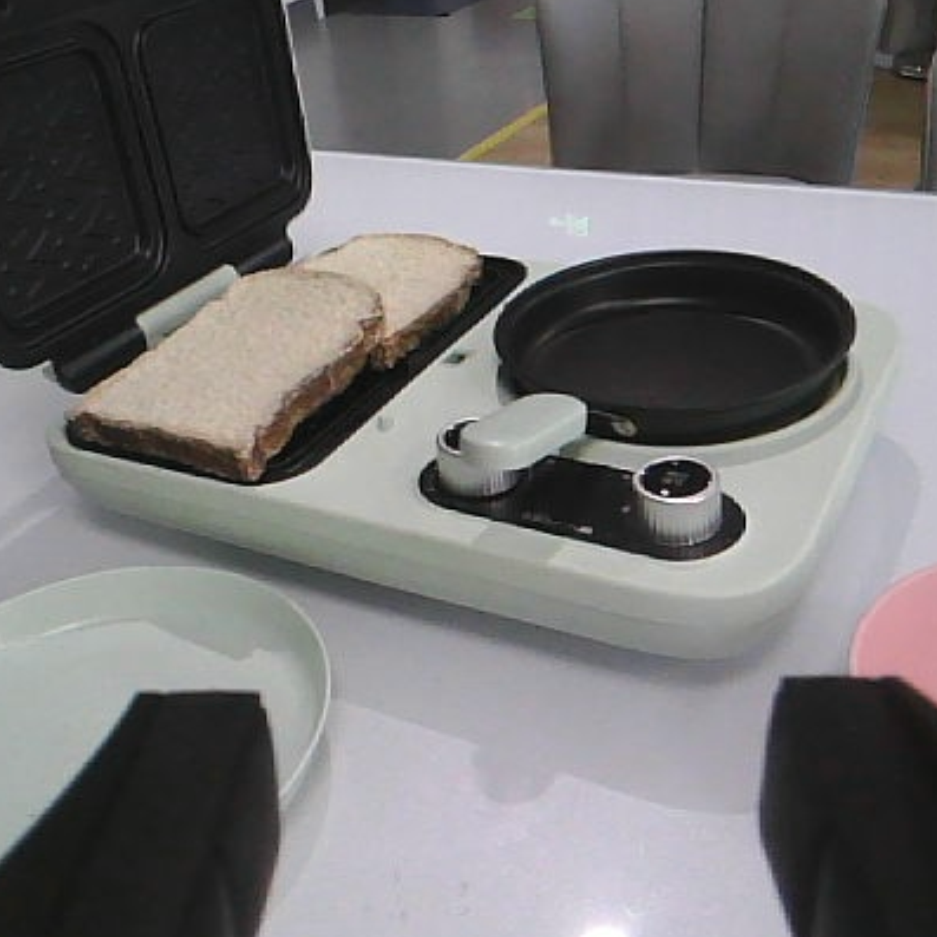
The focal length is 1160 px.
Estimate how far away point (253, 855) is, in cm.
9.8
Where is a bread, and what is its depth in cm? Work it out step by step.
Location: (218, 397)
Opposite edges: (145, 455), (369, 289)
Apparent size = sqrt((369 - 145)**2 + (455 - 289)**2) = 279 px
Physical size ~ 13.2 cm
Depth = focal length * physical size / apparent size = 1160 * 13.2 / 279 = 54.9 cm
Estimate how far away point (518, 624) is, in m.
0.48
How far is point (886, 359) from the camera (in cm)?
52.6
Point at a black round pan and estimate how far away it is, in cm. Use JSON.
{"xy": [683, 345], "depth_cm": 56.1}
